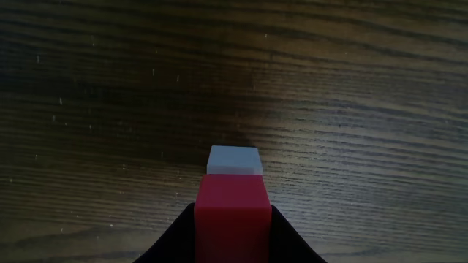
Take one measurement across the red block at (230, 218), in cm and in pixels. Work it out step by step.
Physical span ≈ 2.5 cm
Edges: (194, 218), (270, 218)
Span in pixels = 270 - 194 = 76 px
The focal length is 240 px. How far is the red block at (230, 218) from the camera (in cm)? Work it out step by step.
Depth = focal length × physical span / span in pixels = 240 × 2.5 / 76 = 7.9 cm
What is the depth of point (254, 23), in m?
0.117
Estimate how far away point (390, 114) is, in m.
0.129
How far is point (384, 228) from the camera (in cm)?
14.8
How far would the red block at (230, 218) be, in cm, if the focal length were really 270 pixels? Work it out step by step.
Depth = focal length × physical span / span in pixels = 270 × 2.5 / 76 = 8.9 cm
